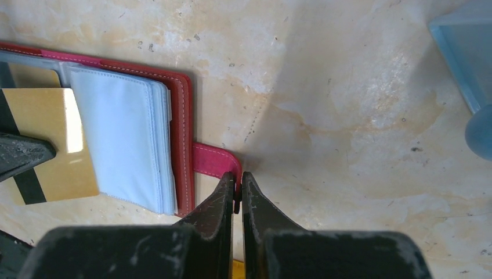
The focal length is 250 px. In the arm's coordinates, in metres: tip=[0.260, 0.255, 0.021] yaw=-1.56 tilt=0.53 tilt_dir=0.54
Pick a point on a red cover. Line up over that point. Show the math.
Red cover: pixel (210, 160)
Where the gripper would land: (242, 170)
Gap right in the picture ≈ -0.019 m
Gap up in the picture ≈ 0.006 m
Picture right, in the arm's axes = (cos(yaw), sin(yaw)) = (cos(-1.56), sin(-1.56)) = (0.011, -1.000)
Picture up, in the arm's axes = (-sin(yaw), cos(yaw)) = (1.000, 0.011)
Move = gap right * picture right + gap up * picture up = -0.019 * (0.011, -1.000) + 0.006 * (1.000, 0.011) = (0.006, 0.019) m
Target = tip + move = (0.260, 0.255) + (0.006, 0.019) = (0.266, 0.274) m
Length of the move = sqrt(0.006^2 + 0.019^2) = 0.01992 m
Lined up to begin with (within 0.02 m)? 0.01992 < 0.02, so yes
